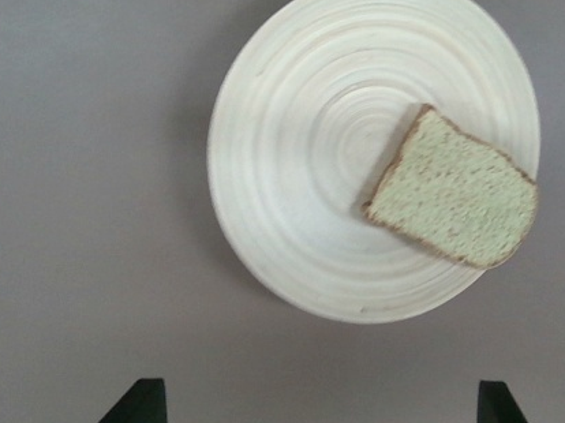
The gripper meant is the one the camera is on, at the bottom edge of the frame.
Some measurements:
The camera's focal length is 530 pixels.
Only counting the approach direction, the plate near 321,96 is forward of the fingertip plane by 12.1in.
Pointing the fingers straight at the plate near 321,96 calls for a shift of 0.8in to the left and 5.4in up.
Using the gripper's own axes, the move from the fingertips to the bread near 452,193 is 3.9in to the right, 2.0in up and 13.0in forward.
